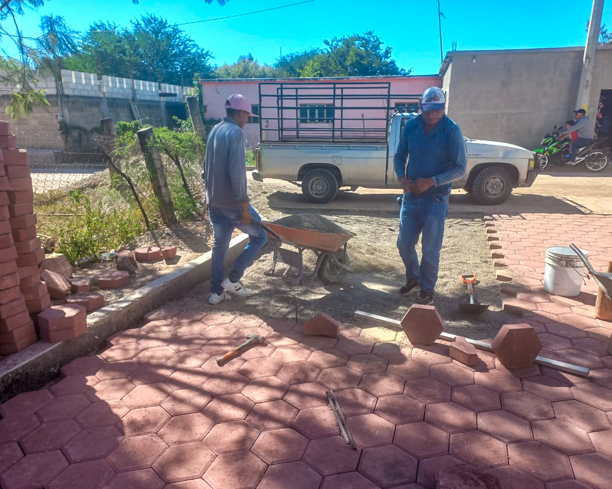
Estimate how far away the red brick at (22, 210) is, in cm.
325.8
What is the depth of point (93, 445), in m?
2.512
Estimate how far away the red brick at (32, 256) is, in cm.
332.8
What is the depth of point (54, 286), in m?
4.113
